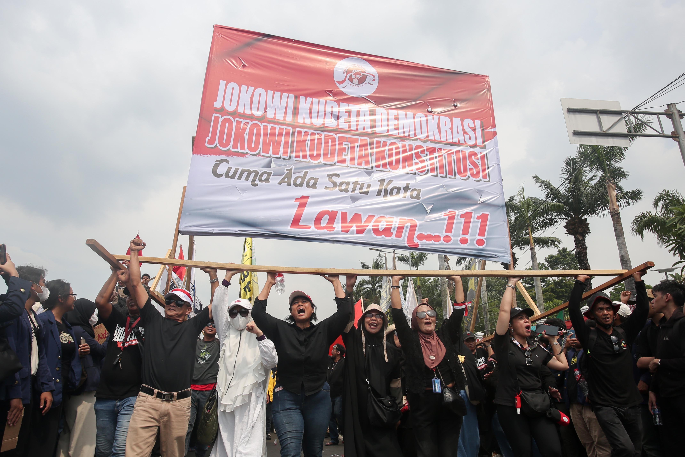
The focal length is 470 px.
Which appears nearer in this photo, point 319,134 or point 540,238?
point 319,134

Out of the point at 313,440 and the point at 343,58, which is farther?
the point at 343,58

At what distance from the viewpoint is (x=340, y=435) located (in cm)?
1149

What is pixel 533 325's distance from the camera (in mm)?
6904

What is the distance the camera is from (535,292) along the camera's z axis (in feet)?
124

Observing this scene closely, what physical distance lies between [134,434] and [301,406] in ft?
4.59

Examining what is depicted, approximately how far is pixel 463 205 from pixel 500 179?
660 millimetres

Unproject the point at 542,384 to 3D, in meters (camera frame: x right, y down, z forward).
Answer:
(2.01, 1.57, 4.70)

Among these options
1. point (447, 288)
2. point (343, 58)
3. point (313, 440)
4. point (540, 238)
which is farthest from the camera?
point (540, 238)

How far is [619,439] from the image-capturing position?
4.24m

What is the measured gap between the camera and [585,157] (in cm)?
3025

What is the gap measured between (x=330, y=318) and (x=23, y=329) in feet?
8.89

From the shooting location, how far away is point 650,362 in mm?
4870

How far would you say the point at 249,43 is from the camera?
4.97 metres

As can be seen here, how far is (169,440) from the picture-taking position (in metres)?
3.90

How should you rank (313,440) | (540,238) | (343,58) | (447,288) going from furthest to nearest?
(540,238) > (447,288) > (343,58) > (313,440)

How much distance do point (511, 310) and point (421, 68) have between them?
2874 millimetres

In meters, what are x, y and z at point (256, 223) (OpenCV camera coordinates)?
(-0.77, -0.05, 4.24)

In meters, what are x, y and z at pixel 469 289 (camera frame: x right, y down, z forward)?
(2.51, 1.21, 9.31)

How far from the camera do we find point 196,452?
23.7 ft

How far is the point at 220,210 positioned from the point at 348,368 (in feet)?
6.50

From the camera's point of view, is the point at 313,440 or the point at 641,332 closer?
the point at 313,440

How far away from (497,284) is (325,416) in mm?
51974
